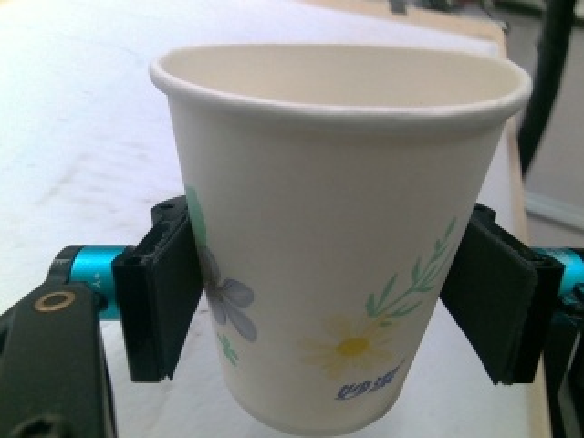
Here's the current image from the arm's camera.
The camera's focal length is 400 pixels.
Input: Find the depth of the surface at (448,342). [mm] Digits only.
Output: 183
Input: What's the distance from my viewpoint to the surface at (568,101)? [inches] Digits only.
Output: 53.0
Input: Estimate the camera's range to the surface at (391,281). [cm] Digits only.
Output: 6.8
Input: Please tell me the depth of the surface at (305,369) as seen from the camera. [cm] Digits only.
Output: 7.9
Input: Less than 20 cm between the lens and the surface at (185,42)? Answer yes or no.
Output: No.
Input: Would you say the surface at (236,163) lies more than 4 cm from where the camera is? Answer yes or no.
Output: Yes.
